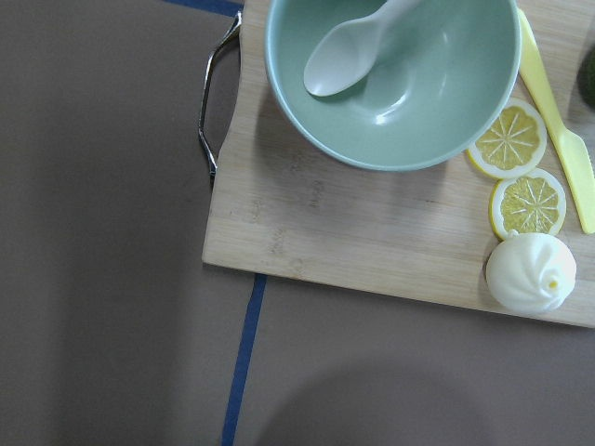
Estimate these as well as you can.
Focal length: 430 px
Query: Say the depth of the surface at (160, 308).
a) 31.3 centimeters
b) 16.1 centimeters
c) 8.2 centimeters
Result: a) 31.3 centimeters
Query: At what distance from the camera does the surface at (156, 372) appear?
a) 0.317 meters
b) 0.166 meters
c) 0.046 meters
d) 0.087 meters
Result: a) 0.317 meters
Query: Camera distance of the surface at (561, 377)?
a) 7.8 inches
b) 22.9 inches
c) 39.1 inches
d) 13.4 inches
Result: d) 13.4 inches
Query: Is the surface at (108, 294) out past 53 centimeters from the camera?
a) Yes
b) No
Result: b) No
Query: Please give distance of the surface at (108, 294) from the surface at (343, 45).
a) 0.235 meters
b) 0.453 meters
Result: a) 0.235 meters
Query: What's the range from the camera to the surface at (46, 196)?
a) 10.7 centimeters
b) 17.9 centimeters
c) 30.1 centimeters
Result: c) 30.1 centimeters
